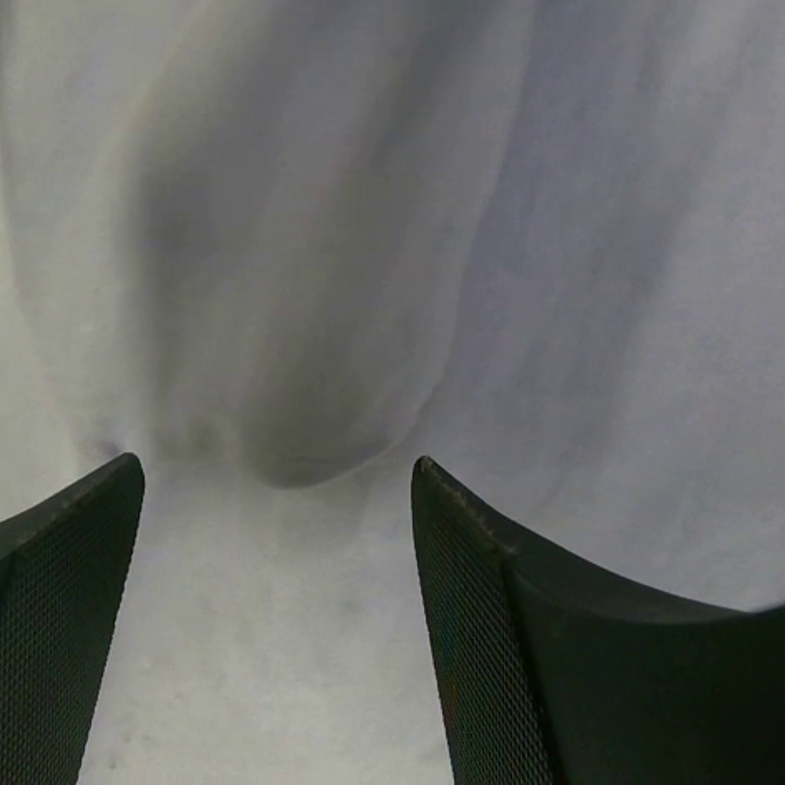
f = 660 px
Q: Please estimate the fingertips' distance from the white cloth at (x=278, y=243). (Unit: cm) Format: JSON
A: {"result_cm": 5.4}
